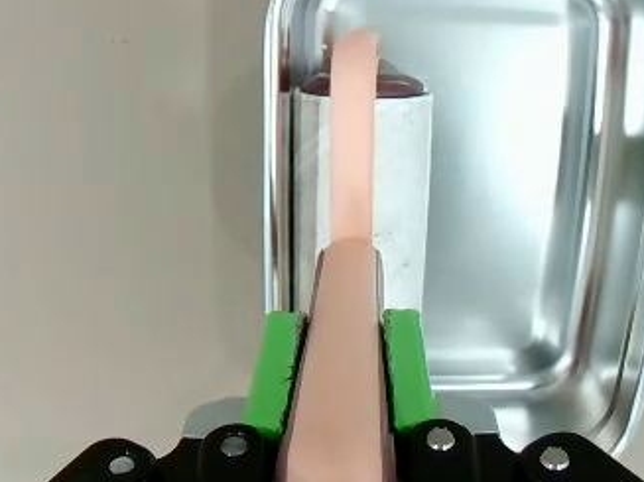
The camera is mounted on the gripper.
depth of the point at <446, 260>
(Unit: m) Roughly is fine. ~0.27 m.
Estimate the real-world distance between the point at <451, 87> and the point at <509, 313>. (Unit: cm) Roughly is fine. ~9 cm.
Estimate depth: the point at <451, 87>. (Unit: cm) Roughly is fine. ~25 cm.
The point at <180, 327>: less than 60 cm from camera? Yes.
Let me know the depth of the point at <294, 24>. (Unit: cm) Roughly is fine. ~20 cm.
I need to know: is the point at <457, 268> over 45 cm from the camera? No.
